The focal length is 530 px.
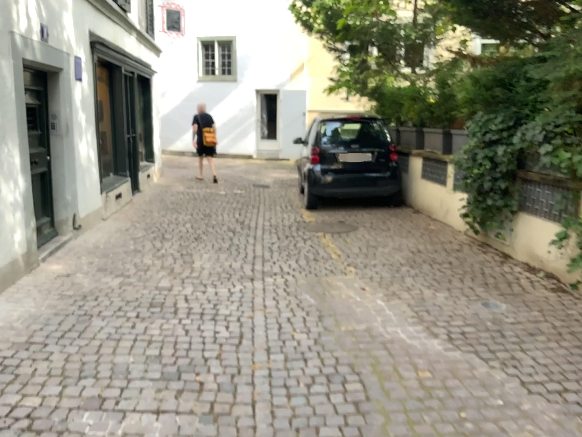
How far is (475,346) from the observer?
3.37 meters

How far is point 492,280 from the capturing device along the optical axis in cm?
475

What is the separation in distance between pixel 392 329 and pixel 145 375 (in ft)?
5.51

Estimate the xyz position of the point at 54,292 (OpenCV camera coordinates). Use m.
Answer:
(-1.90, 0.60, 4.20)

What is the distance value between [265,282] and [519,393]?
2410 mm

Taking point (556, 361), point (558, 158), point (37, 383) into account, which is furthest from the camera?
point (558, 158)

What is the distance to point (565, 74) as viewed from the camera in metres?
4.16

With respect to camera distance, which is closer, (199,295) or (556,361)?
(556,361)

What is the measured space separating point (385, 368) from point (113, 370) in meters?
1.55

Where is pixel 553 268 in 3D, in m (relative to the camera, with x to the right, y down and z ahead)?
(2.46, 0.46, 4.98)

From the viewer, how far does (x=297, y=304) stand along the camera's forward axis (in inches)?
164

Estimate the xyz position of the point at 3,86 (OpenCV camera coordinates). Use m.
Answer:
(-2.31, -1.06, 4.17)

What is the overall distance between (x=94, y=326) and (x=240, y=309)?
107cm

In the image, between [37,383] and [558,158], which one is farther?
[558,158]

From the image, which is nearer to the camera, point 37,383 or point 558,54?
point 37,383

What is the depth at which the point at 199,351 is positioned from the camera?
10.8 feet

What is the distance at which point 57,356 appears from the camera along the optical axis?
3.09 metres

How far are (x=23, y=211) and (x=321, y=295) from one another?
2705 millimetres

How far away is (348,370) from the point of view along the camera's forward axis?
120 inches

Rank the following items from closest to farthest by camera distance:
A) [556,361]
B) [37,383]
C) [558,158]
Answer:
1. [37,383]
2. [556,361]
3. [558,158]

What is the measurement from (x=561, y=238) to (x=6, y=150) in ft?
15.5

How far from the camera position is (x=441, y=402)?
2.70 metres

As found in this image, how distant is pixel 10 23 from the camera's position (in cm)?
438
